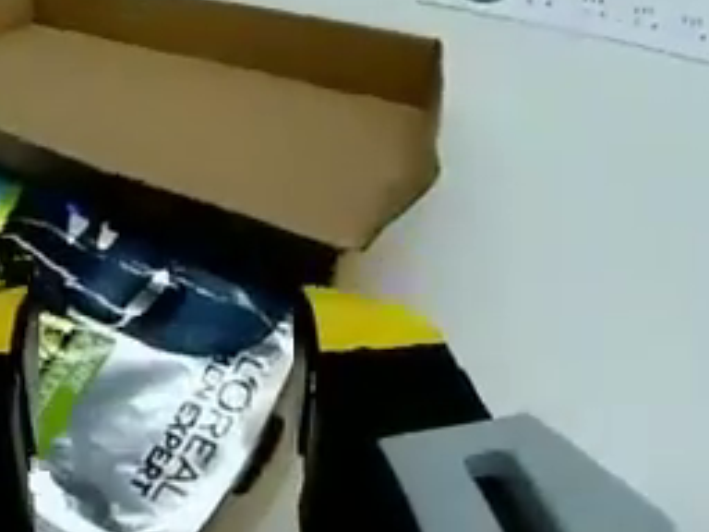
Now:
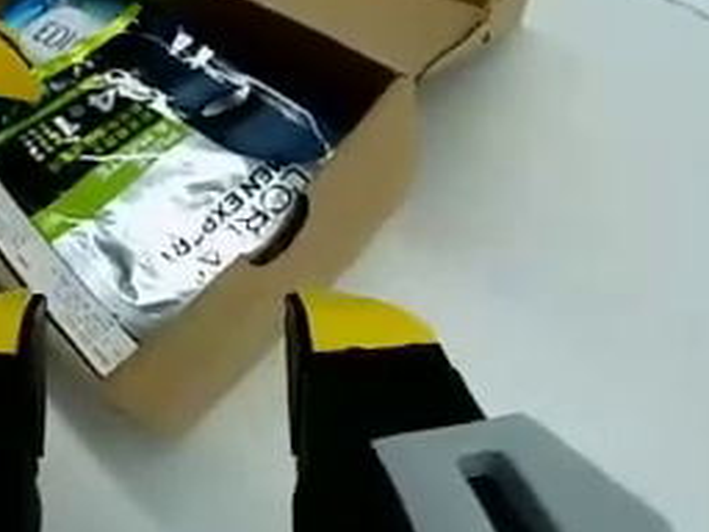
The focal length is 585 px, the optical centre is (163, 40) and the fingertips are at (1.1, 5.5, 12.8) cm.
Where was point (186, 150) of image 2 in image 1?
[120, 361]
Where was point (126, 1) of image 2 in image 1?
[2, 176]
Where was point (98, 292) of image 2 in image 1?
out of view
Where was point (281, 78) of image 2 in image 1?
[200, 254]
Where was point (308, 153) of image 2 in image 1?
[254, 336]
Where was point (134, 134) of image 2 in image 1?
[57, 352]
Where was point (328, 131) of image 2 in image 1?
[267, 306]
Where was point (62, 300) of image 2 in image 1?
out of view
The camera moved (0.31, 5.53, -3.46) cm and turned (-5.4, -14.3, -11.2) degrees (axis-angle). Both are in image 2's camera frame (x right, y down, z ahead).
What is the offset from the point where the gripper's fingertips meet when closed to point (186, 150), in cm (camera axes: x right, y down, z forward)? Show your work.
Same point in image 1: (120, 361)
Lens distortion: too large to triangulate
Depth by eye ≈ 24.2 cm
Right of the camera = (x - centre x) · depth / focal length = (186 - 163) · 24.2 / 585 = 1.0 cm
Down from the camera = (y - centre y) · depth / focal length = (150 - 40) · 24.2 / 585 = 4.6 cm
From the fingertips = (right, down, depth) - fingertips = (1.0, 4.6, 24.2) - (1.1, 5.5, 12.8) = (-0.1, -0.9, 11.4) cm
Would closing now pinch that exact spot? no
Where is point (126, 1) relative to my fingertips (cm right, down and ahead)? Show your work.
Same point in image 1: (2, 176)
Lens distortion: small
Without the rotation = (2, 176) rotated by (5.4, 14.3, 11.2) degrees = (136, 97)
Disparity in y = 97 - 1 = 96 px
Pixels from centre = 97 - 40 = 57 px
Depth = (focal length · move down - pixels from centre · move ahead) / disparity = (585 · 5.53 - 57 · (-3.46)) / 96 = (3235.05 - (-197.22)) / 96 = 3432.27 / 96 = 35.8 cm
Right of the camera = (x - centre x) · depth / focal length = (126 - 163) · 35.8 / 585 = -2.3 cm
Down from the camera = (y - centre y) · depth / focal length = (1 - 40) · 35.8 / 585 = -2.4 cm
From the fingertips = (right, down, depth) - fingertips = (-2.3, -2.4, 35.8) - (1.1, 5.5, 12.8) = (-3.4, -7.9, 23.0) cm
Would closing now pinch that exact spot? no
